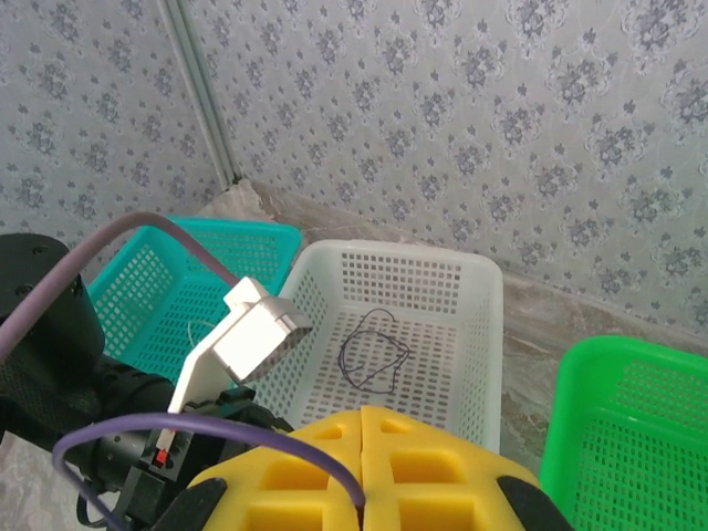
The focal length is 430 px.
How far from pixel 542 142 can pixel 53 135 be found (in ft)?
2.353

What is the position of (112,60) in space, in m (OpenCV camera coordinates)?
(-0.398, -0.337, 0.699)

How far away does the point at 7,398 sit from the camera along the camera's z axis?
7.99 inches

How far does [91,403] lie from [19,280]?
0.247ft

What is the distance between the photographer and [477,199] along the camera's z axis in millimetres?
650

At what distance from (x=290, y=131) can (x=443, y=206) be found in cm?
31.6

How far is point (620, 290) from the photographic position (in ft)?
1.985

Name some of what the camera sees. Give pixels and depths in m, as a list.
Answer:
- white basket (465, 278): 0.567 m

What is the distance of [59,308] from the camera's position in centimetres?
18.6

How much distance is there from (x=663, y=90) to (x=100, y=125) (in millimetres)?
796

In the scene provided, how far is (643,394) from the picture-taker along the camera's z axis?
18.55 inches

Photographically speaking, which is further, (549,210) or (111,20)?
(111,20)

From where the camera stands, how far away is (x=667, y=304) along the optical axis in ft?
1.891

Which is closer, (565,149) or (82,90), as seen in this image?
(565,149)

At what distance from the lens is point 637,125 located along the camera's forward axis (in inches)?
18.40

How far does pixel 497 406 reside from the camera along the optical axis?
40.9 cm

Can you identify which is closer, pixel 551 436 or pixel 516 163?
pixel 551 436

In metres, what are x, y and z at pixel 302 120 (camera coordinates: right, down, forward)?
(-0.093, -0.256, 0.756)
